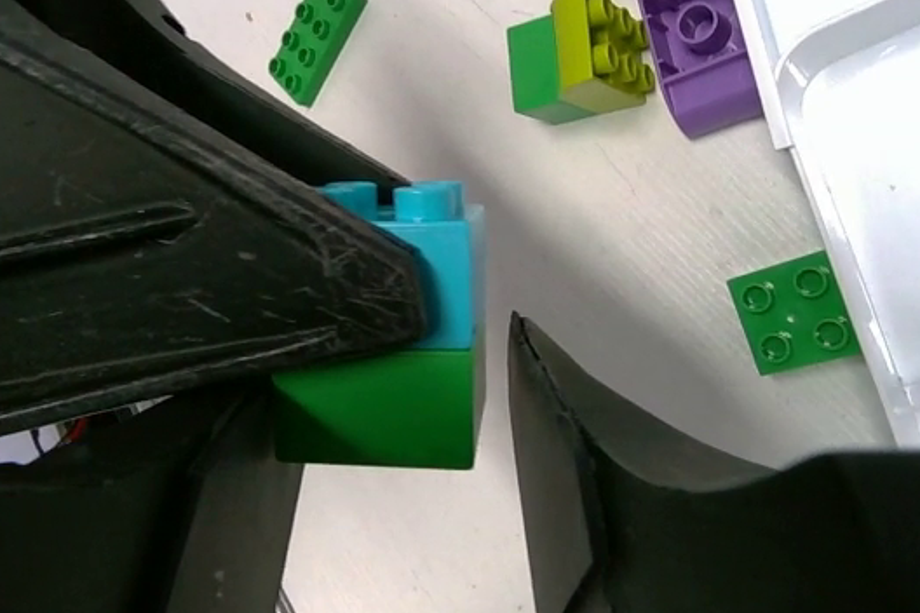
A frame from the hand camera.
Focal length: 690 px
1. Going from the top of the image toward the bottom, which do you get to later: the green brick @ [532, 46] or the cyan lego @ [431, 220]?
the cyan lego
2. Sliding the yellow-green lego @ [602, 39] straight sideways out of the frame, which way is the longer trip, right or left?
left
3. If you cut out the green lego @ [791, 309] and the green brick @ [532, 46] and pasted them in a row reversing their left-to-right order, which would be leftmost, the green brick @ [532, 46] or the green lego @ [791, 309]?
the green lego
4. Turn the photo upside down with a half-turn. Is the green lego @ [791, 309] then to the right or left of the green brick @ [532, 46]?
left
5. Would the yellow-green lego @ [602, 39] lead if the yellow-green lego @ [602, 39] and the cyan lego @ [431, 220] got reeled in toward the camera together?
no
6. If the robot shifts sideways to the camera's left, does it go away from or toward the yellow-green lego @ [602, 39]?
away from
